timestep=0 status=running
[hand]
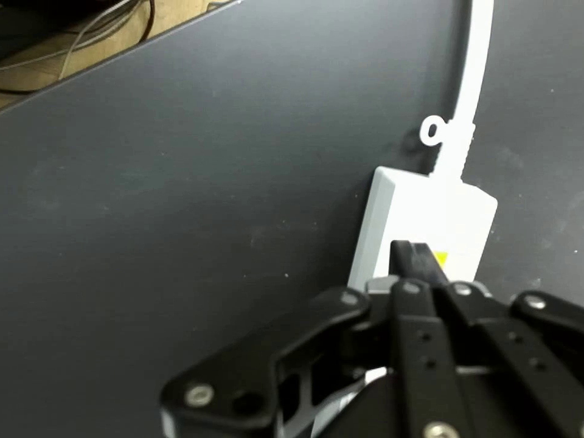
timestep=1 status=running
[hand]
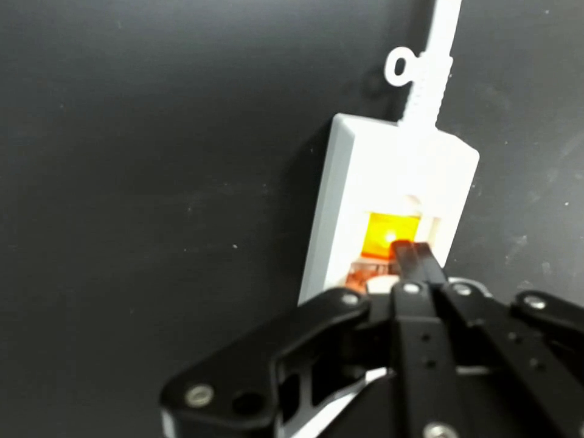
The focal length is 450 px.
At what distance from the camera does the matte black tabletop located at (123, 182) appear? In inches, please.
7.4

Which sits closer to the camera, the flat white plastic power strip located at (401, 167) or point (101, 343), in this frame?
flat white plastic power strip located at (401, 167)

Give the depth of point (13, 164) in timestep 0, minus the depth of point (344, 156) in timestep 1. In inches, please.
1.7

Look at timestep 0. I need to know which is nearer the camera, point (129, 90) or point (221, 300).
point (129, 90)

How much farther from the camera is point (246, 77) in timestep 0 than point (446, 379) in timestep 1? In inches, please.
5.0

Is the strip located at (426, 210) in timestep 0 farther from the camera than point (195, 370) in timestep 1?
yes

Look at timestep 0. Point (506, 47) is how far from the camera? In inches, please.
8.4

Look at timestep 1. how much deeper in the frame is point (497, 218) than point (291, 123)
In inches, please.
1.3

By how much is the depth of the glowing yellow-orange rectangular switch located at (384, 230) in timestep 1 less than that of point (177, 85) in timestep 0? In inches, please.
1.3

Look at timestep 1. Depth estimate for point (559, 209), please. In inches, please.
8.7

